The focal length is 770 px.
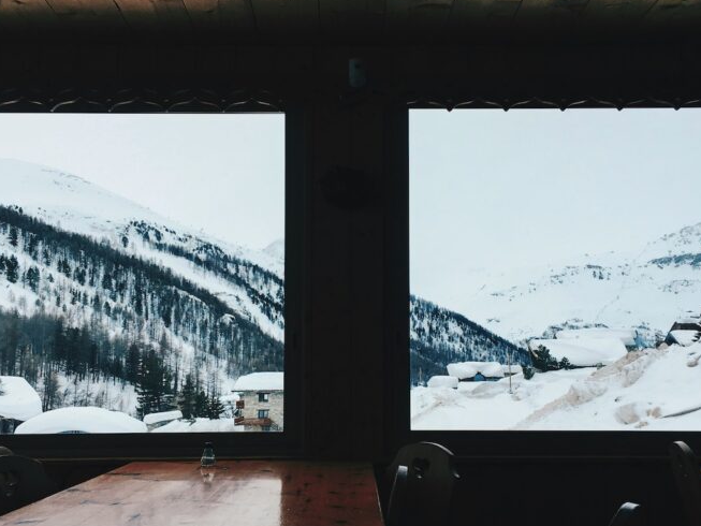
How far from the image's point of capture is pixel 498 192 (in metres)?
3.88

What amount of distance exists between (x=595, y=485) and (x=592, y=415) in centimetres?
32

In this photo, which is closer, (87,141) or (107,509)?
(107,509)

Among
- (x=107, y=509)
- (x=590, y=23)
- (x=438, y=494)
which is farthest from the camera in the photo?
(x=590, y=23)

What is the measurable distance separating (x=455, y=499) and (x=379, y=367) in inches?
27.4

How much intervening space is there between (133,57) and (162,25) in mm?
289

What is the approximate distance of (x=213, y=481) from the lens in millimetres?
2846

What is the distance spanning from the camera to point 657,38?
12.1 ft

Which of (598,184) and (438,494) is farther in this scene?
(598,184)

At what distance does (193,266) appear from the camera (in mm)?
3821

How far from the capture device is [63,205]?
12.5ft

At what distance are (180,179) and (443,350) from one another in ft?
5.10

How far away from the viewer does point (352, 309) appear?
3.62 m

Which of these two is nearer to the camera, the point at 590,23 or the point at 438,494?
the point at 438,494

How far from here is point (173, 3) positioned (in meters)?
3.33

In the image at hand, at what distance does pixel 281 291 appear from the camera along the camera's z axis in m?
3.75

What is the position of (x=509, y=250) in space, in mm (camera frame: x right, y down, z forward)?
(794, -61, 3845)

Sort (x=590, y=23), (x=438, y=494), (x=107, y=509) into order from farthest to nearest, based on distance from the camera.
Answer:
(x=590, y=23) → (x=438, y=494) → (x=107, y=509)

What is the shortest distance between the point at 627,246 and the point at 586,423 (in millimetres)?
902

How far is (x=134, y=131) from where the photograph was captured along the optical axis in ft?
12.7

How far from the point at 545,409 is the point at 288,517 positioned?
72.8 inches

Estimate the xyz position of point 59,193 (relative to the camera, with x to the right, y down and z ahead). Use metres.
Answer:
(-1.43, -0.34, 3.81)

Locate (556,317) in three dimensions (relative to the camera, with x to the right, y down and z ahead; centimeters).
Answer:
(102, 27, 379)
